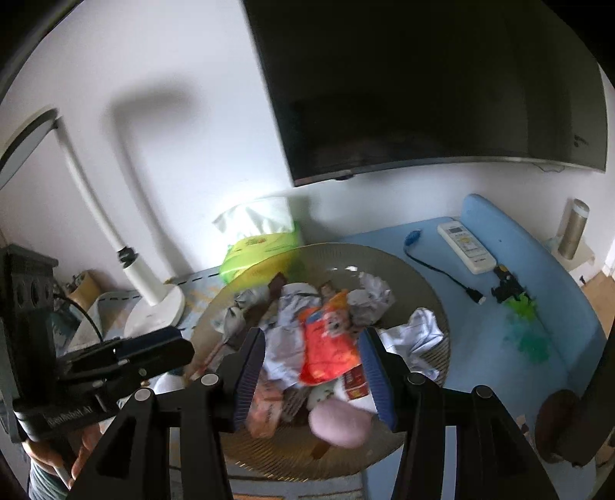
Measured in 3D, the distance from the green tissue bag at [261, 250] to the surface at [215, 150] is 17.4 cm.
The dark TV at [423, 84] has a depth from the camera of 18.5 cm.
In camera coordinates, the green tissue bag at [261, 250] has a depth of 34.7 cm.
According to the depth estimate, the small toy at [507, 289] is 25.4 cm from the camera.
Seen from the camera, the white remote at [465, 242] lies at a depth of 33.6 cm.
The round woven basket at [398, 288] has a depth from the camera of 24.2 cm.
